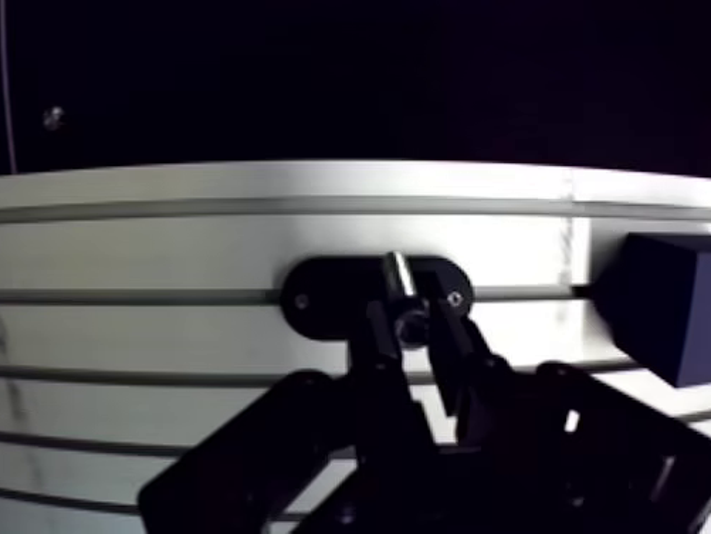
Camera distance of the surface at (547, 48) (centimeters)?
28.2

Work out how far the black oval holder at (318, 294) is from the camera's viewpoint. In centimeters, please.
28.4

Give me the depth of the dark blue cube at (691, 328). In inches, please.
9.7

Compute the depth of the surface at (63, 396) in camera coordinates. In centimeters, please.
29.7

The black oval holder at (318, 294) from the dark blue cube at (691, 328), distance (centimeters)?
20.1

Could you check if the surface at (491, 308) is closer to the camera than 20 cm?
no

